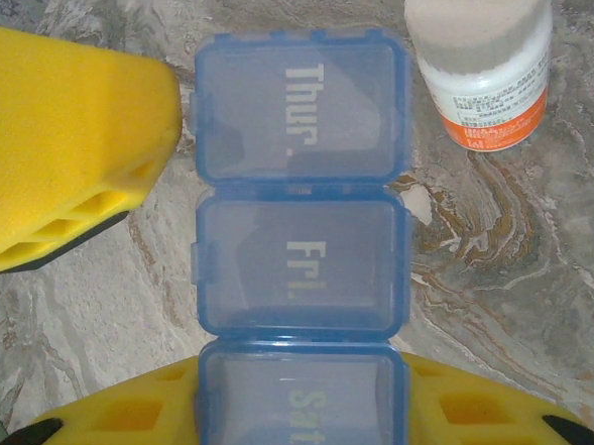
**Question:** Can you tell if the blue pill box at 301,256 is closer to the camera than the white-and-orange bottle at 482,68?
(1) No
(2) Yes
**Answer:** 2

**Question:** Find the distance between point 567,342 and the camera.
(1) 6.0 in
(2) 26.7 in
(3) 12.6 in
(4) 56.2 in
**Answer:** 1

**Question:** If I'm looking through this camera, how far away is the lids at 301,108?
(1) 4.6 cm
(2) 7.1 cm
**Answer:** 2

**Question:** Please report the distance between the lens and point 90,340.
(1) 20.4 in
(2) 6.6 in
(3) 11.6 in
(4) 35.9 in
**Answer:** 3

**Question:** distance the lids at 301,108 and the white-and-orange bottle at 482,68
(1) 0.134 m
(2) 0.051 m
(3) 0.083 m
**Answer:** 3

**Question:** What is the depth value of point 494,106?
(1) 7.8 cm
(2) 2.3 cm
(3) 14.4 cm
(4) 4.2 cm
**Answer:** 3

